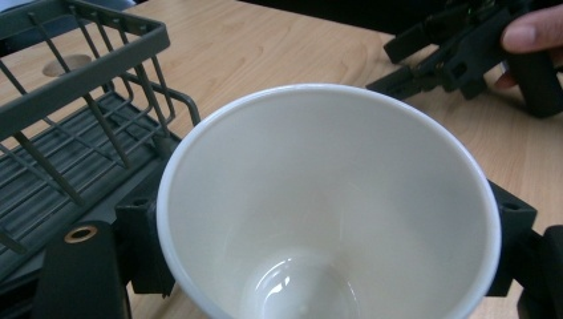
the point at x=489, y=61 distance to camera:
7.7 inches
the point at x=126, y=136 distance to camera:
7.7 inches
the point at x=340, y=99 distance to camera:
3.2 inches
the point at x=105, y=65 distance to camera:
4.6 inches
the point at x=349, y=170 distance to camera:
3.7 inches
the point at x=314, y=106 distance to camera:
3.3 inches
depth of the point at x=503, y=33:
7.3 inches
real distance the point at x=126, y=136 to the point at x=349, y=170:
6.5 inches
